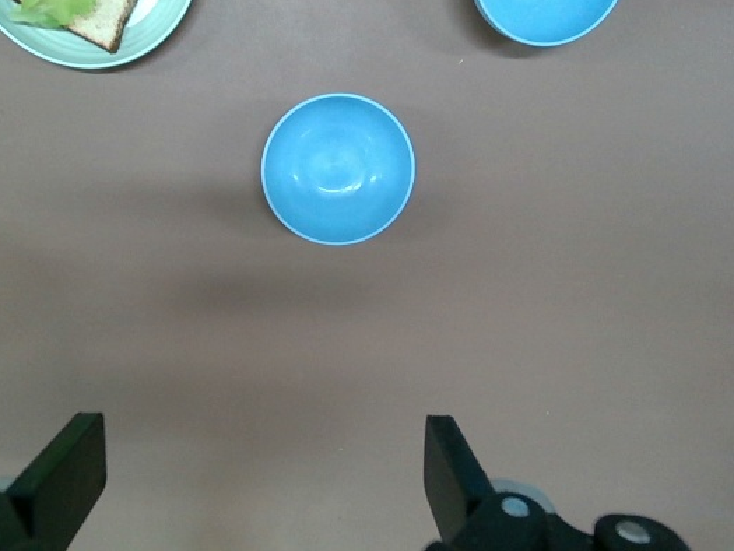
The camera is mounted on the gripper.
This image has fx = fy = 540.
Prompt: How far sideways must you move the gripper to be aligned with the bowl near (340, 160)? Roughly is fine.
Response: Right: 5 cm.

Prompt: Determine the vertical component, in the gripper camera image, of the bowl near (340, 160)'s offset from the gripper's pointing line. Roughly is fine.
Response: Up: 9 cm.

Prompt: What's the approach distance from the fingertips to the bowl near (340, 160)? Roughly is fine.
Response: About 36 cm.

